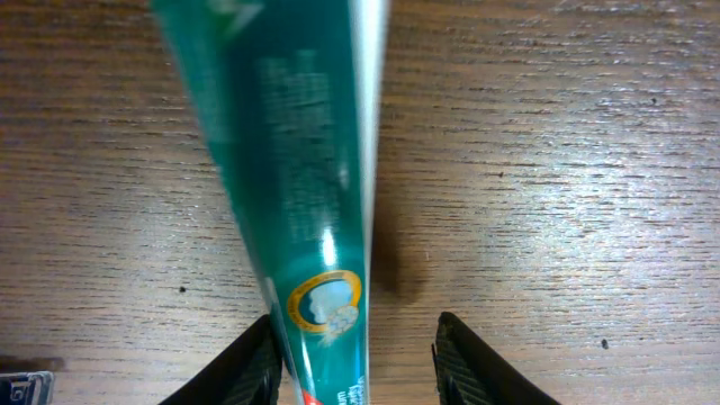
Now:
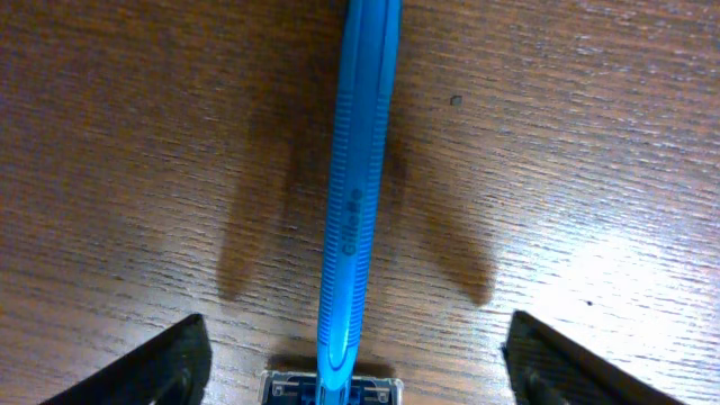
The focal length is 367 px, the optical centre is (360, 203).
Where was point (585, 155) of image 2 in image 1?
[22, 144]
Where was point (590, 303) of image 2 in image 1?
[184, 289]
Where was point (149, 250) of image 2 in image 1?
out of view
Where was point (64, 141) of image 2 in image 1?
out of view
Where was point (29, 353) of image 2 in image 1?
out of view
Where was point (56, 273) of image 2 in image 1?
out of view
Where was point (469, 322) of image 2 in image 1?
[73, 318]
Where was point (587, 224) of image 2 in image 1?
[102, 216]
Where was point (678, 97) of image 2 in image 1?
[69, 56]
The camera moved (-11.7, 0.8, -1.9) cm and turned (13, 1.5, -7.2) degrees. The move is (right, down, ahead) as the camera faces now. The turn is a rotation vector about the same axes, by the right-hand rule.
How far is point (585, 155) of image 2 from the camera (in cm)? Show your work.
Same point in image 1: (22, 144)
Lens distortion: small
With the camera's turn undone = (22, 144) rotated by (-13, -1.5, 7.2) degrees = (17, 185)
Shift in x = 17 − 585 = -568 px
Pixels from centre = 17 − 360 = -343 px
Depth = (focal length × move right − pixels from centre × move ahead) / shift = (367 × (-11.7) − (-343) × (-1.9)) / (-568) = (-4293.9 − 651.7) / (-568) = -4945.6 / (-568) = 8.7 cm
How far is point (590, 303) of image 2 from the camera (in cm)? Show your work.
Same point in image 1: (184, 289)
Lens distortion: small
With the camera's turn undone = (184, 289) rotated by (-13, -1.5, 7.2) degrees = (142, 359)
Shift in x = 142 − 590 = -448 px
Pixels from centre = 142 − 360 = -218 px
Depth = (focal length × move right − pixels from centre × move ahead) / shift = (367 × (-11.7) − (-218) × (-1.9)) / (-448) = (-4293.9 − 414.2) / (-448) = -4708.1 / (-448) = 10.5 cm
